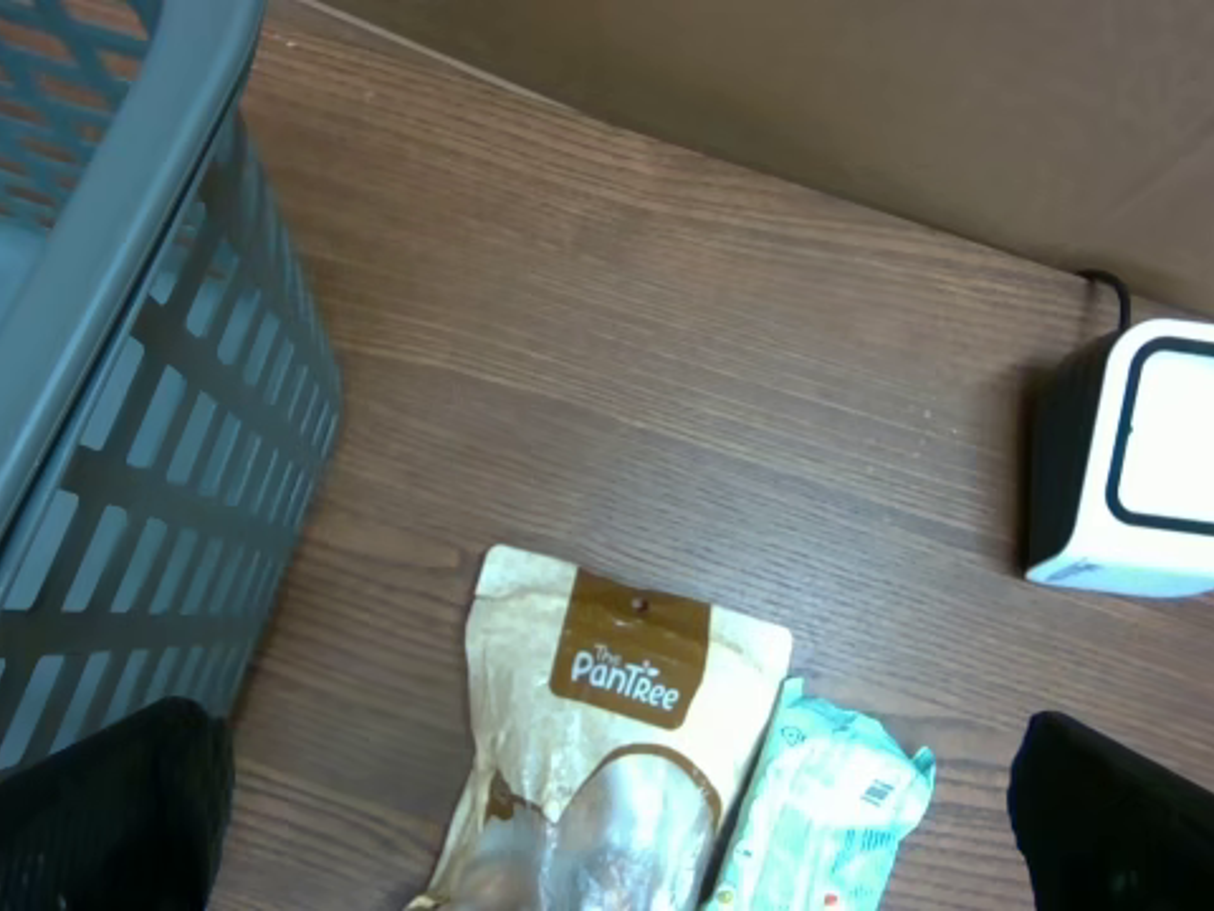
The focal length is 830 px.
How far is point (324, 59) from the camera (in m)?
0.463
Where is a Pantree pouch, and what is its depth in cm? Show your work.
Pixel: (840, 793)
Edge pixels: (749, 792), (896, 845)
Apparent size = sqrt((896 - 749)^2 + (845 - 792)^2) = 156 px
True size: about 7.3 cm
Depth = focal length * true size / apparent size = 830 * 7.3 / 156 = 38.8 cm
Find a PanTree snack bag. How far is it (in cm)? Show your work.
Pixel: (625, 674)
Edge pixels: (473, 731), (732, 800)
Apparent size = sqrt((732 - 473)^2 + (800 - 731)^2) = 268 px
True size: about 12.2 cm
Depth = focal length * true size / apparent size = 830 * 12.2 / 268 = 37.8 cm
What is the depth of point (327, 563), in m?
0.402
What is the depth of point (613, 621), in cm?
37.9
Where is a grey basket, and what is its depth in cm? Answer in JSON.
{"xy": [74, 380], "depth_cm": 14.9}
